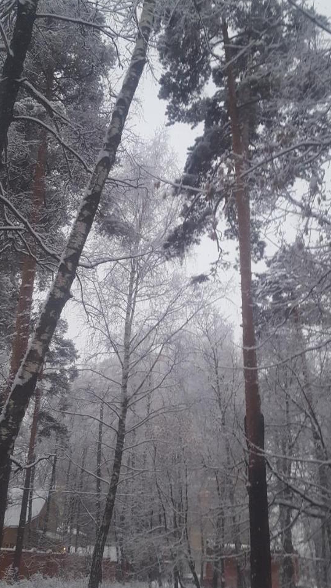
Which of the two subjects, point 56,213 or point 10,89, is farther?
point 56,213

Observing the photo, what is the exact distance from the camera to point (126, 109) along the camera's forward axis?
5.20 metres

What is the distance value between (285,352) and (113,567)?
1943cm

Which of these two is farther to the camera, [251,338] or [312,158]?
[251,338]

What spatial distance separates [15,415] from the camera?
3.80 meters

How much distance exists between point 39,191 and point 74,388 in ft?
32.6

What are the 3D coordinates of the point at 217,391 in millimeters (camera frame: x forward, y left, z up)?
(16595, -2007, -3798)

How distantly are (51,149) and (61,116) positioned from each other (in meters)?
5.36

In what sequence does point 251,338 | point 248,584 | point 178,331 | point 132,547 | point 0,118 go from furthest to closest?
1. point 248,584
2. point 132,547
3. point 178,331
4. point 251,338
5. point 0,118

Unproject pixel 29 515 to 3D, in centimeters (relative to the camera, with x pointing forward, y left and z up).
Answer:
(2387, 773, -1259)

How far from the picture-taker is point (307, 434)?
10388 millimetres

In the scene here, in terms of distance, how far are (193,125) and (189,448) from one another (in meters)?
13.2

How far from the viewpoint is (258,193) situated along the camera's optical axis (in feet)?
18.7

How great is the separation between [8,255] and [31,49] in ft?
16.1

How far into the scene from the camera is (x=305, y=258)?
5.48m

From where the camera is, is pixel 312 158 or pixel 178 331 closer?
pixel 312 158

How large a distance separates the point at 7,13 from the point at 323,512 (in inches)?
315

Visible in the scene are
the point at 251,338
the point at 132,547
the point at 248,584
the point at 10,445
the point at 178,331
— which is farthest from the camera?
the point at 248,584

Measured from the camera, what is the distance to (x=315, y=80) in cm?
452

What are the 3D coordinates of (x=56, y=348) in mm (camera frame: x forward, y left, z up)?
(15198, 4001, -1998)

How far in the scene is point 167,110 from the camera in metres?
10.4

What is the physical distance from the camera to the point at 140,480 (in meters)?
19.9

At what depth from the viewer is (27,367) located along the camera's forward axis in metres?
3.94
